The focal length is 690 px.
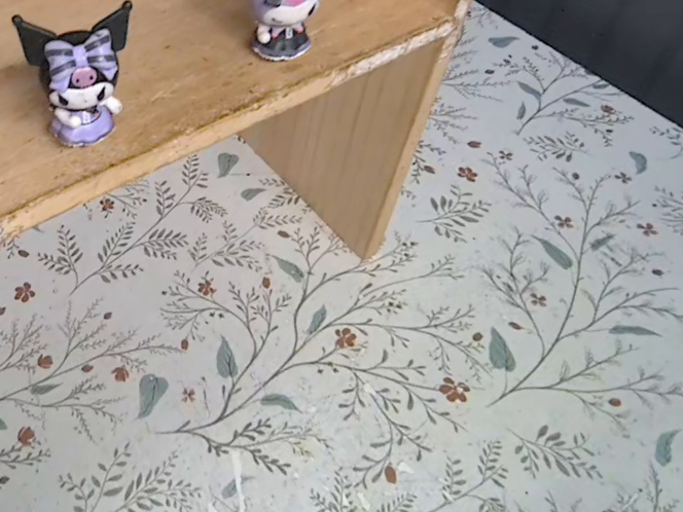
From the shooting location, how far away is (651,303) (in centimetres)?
63.7

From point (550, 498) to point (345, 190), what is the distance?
22.6 cm

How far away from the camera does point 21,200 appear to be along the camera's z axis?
28.8cm

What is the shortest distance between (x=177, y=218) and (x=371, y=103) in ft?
0.600

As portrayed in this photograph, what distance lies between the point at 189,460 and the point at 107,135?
23.1cm

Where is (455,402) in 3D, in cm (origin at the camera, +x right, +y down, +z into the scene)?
(6.6, 9.0, 54.2)

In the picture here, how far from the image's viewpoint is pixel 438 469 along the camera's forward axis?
51.0cm

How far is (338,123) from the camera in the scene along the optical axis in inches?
21.49

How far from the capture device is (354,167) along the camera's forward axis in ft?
1.824

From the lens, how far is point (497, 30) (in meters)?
0.828

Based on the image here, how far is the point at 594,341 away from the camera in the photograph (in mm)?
601

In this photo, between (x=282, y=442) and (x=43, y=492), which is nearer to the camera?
(x=43, y=492)

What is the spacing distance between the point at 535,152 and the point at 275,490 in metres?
0.396

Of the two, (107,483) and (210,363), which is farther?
(210,363)

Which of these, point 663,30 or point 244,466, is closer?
point 244,466

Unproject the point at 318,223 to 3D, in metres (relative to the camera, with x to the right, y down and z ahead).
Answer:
(-0.023, -0.026, 0.611)

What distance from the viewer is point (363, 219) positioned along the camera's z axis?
57.6 centimetres

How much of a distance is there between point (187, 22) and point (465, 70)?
0.437m

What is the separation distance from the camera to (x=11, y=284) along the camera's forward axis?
0.503m

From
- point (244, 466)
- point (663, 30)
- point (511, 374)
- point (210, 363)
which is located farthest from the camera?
point (663, 30)

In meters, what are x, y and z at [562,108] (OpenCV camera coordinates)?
(0.194, -0.137, 0.765)

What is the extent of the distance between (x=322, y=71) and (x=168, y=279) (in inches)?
8.95

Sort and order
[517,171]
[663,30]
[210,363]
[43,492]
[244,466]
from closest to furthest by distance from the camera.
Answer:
1. [43,492]
2. [244,466]
3. [210,363]
4. [517,171]
5. [663,30]
